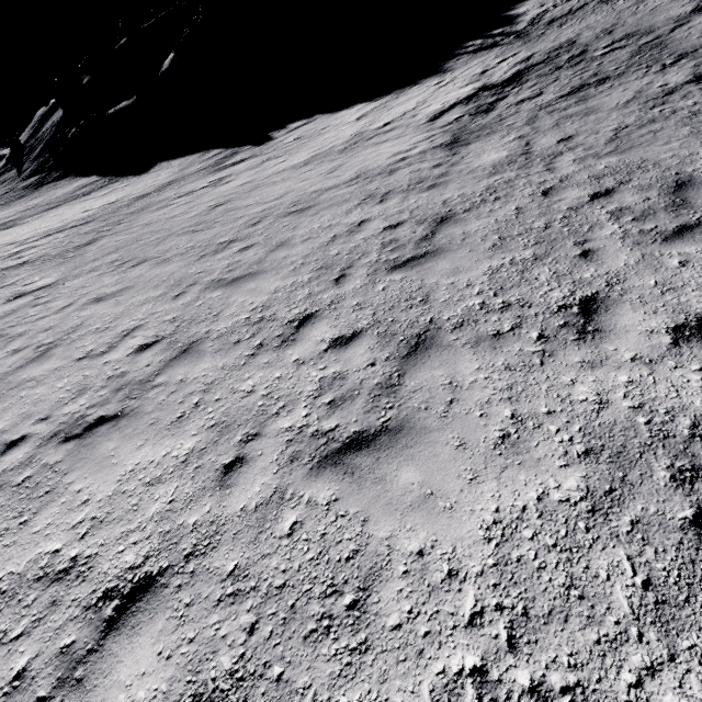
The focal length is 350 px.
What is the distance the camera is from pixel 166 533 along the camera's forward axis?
11.4 feet

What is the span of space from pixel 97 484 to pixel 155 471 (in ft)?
2.58

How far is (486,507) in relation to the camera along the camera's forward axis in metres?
2.94

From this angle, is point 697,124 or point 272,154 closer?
point 697,124

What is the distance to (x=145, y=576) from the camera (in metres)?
3.18

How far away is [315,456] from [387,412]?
3.09 feet

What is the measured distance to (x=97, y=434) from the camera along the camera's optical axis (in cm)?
505

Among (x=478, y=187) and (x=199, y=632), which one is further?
(x=478, y=187)

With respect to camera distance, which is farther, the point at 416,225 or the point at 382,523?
the point at 416,225

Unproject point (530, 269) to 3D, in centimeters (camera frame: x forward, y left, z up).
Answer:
(551, -282, 128)

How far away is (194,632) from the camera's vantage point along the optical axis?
8.96 ft

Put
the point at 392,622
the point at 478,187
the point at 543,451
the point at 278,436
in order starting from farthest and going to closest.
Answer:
the point at 478,187 > the point at 278,436 > the point at 543,451 > the point at 392,622

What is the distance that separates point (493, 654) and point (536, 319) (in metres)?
3.68

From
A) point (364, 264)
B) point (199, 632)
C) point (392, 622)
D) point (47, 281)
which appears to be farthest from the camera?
point (47, 281)

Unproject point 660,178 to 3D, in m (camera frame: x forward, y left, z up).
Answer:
(6.61, -5.83, 3.25)

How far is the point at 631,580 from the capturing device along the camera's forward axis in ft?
7.68

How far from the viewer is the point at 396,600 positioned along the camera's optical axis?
2.58 metres

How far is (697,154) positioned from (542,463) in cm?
805

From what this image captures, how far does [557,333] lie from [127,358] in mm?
7122

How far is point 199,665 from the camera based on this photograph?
2.56 m

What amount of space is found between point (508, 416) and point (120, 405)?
5.54 meters

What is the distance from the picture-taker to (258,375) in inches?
203

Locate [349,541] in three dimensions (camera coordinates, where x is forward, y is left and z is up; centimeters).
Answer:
(300, 1, -162)
